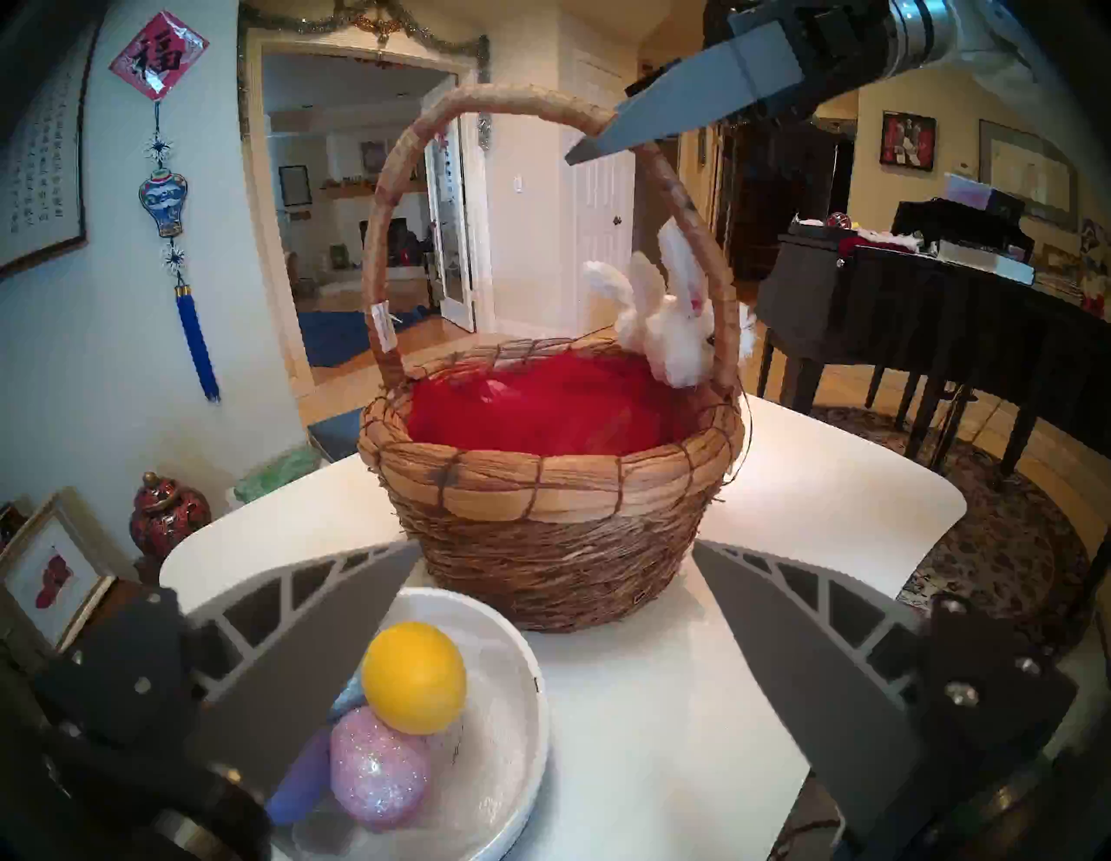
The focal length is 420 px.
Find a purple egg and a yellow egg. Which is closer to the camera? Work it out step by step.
Purple egg: at (302, 787), depth ≈ 12.0 cm
Yellow egg: at (414, 677), depth ≈ 14.9 cm
Depths: 12.0 < 14.9
Closer: purple egg
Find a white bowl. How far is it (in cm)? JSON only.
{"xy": [476, 808], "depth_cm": 15.7}
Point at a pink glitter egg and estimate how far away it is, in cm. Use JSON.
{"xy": [379, 764], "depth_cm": 13.9}
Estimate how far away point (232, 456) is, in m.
1.22
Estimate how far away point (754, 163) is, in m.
4.10
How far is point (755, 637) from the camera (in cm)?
8.0
